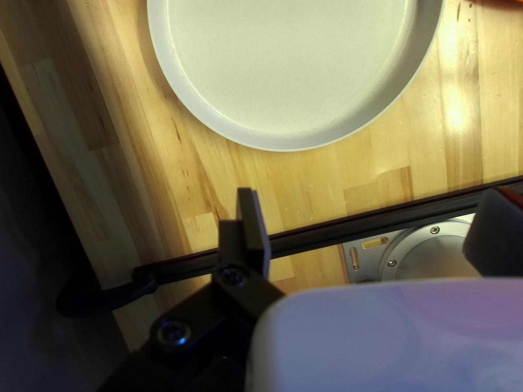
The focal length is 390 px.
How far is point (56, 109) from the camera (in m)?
0.39
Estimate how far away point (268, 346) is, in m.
0.07
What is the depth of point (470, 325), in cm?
7.0
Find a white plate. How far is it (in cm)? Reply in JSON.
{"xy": [287, 70], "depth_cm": 36.1}
